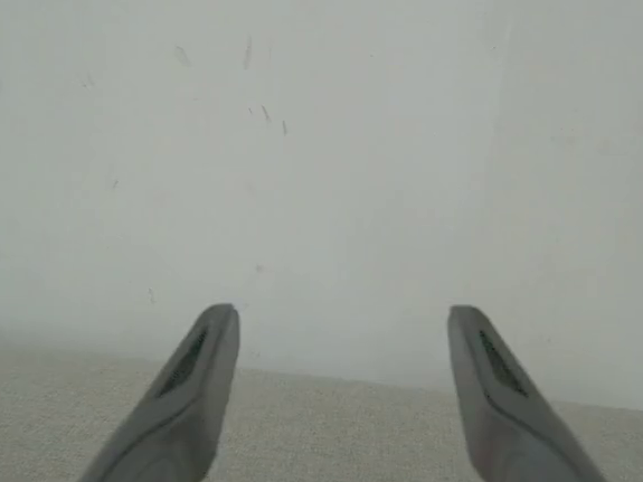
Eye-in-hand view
Which is nearer to the camera, would you say: point (294, 223) or point (19, 417)?
point (19, 417)
Work out how far point (351, 189) is from the camera's viewpoint. A rough figure will do.
approx. 558 mm
Give the depth of point (635, 394) relative to the camera. A rough figure will do.
approx. 576 mm
Check whether the distance from the camera to point (386, 273) exceeds 400 mm. Answer yes or no.
yes
For this image, determine the depth of point (511, 101). A rough figure will do.
approx. 524 mm
distance camera point (315, 74)
A rough figure will do.
approx. 538 mm
